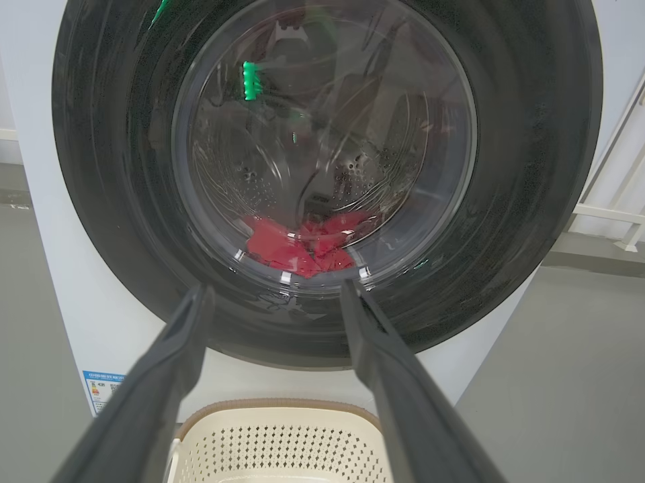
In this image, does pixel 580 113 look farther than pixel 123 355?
No

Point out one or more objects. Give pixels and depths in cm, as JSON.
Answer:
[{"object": "perforated cream basket", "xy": [280, 439], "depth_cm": 47.5}]

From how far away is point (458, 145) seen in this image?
12.70 inches

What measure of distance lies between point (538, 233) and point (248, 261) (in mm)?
292

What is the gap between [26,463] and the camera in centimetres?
38.2

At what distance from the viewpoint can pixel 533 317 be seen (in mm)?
939

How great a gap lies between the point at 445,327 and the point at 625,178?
1.080 meters

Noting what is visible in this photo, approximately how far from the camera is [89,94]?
0.228m

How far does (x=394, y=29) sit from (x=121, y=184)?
0.269 m

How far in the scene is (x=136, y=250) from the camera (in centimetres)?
30.8

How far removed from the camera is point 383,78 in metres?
0.305

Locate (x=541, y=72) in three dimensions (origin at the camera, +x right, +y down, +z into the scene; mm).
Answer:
(173, -134, 273)

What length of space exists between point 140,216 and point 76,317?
185 millimetres

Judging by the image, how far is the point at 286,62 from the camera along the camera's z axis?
0.291 meters

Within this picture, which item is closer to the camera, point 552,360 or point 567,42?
point 567,42

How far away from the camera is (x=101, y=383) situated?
422 mm

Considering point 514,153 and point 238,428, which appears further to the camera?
point 238,428

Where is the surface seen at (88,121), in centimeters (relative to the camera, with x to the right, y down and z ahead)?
(-18.4, -9.5, 23.8)
